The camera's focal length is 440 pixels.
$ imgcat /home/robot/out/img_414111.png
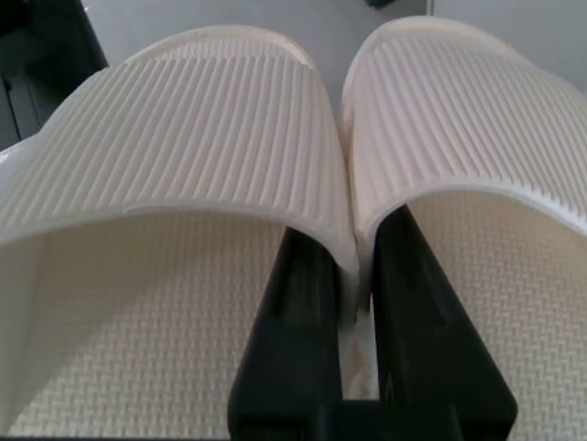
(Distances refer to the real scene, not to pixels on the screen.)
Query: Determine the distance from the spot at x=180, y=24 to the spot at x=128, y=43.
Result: 14.3 cm
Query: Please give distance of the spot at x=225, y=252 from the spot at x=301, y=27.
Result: 92.8 cm
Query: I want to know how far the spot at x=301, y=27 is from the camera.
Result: 95.3 cm
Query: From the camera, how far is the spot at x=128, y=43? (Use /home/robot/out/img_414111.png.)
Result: 109.6 cm
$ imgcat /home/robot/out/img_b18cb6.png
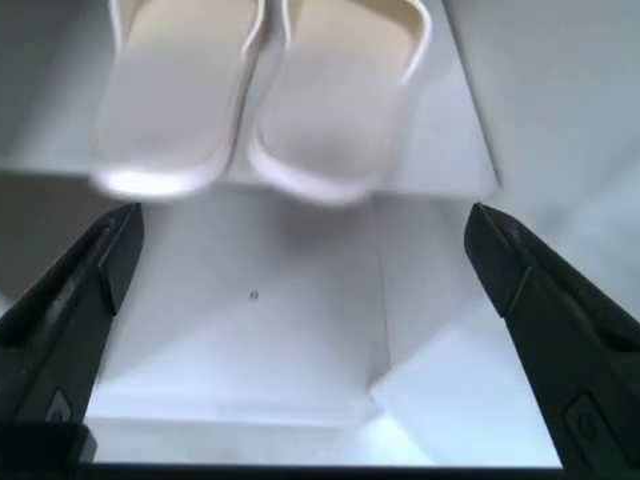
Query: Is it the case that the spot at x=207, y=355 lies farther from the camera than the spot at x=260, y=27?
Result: yes
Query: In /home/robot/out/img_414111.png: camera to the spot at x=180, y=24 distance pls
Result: 106.4 cm
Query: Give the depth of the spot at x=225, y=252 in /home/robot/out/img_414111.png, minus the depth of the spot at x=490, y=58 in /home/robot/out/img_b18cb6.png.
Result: -12.5 cm
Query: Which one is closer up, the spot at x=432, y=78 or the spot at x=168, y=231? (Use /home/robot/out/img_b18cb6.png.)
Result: the spot at x=432, y=78
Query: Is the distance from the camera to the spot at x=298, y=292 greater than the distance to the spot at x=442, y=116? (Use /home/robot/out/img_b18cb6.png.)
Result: yes
